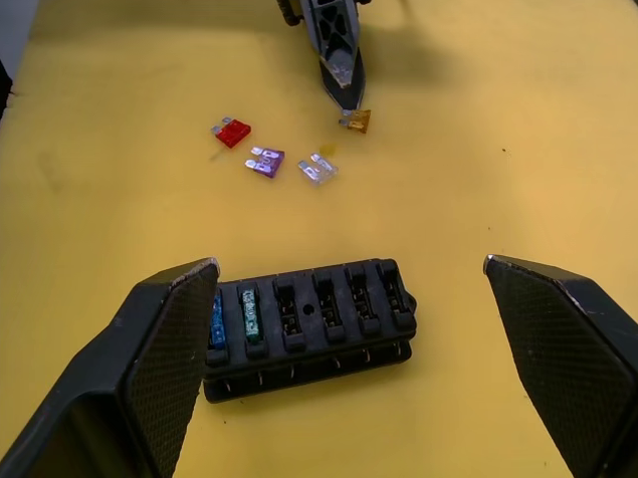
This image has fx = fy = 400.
### camera to the green fuse seen at column 250, row 316 distance pls
Give it in centimetres.
15.4 cm

### For the black fuse box seen at column 309, row 322 and pixel column 576, row 381, whose distance to the camera is larger?
the black fuse box seen at column 309, row 322

### How much more depth does pixel column 252, row 329 have than pixel column 158, row 423, in centimetres?
8.5 cm

### Estimate the camera's range to pixel column 20, row 139. Give it in centimetres.
21.1 cm

